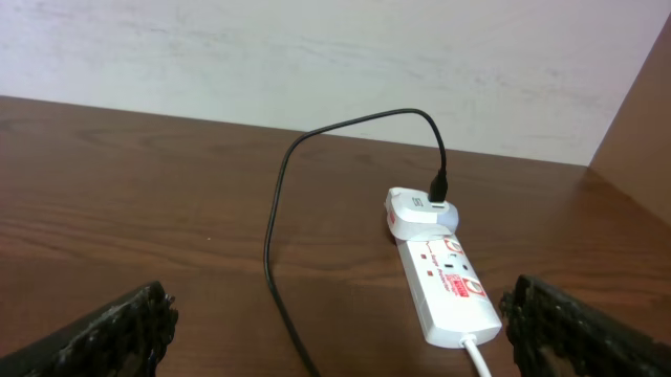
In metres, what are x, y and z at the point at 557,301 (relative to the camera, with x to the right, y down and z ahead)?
(0.051, 0.026, 0.077)

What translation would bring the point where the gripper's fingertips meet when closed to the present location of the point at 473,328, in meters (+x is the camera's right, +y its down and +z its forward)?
(0.110, 0.075, 0.168)

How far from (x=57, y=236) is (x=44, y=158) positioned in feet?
0.573

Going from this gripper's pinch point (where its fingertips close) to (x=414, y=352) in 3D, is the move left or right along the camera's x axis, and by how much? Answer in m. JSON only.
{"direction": "right", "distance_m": 0.065}

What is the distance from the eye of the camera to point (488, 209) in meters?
0.467

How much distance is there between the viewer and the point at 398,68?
1.868 ft

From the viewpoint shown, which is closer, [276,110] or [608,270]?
[608,270]

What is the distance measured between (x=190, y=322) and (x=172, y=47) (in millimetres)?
450

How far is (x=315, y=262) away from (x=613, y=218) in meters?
0.460

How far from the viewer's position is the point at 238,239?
351 millimetres

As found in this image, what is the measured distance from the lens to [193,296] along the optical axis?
0.285 metres

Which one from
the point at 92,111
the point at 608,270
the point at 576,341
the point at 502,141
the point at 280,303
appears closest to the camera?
the point at 576,341

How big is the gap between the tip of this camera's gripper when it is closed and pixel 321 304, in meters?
0.212

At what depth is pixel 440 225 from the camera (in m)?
0.345

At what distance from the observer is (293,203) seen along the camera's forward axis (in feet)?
1.377

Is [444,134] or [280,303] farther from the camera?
[444,134]

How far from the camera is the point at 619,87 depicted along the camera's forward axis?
0.600 meters

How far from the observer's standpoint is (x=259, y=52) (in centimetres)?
54.7

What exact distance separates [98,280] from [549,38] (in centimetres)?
69.7

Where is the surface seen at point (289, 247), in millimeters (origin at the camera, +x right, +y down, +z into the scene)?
(-44, 63, 352)

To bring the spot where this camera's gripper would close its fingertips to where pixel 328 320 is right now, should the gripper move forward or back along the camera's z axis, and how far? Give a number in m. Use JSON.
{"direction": "forward", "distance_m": 0.187}

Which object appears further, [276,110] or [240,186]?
[276,110]

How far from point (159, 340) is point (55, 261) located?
290 mm

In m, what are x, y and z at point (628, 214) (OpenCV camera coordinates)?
(0.454, 0.042, 0.516)

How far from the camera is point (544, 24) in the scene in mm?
543

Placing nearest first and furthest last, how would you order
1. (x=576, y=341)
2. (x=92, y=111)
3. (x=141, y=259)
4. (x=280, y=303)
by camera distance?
(x=576, y=341) < (x=280, y=303) < (x=141, y=259) < (x=92, y=111)

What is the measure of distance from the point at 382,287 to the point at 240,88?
1.369ft
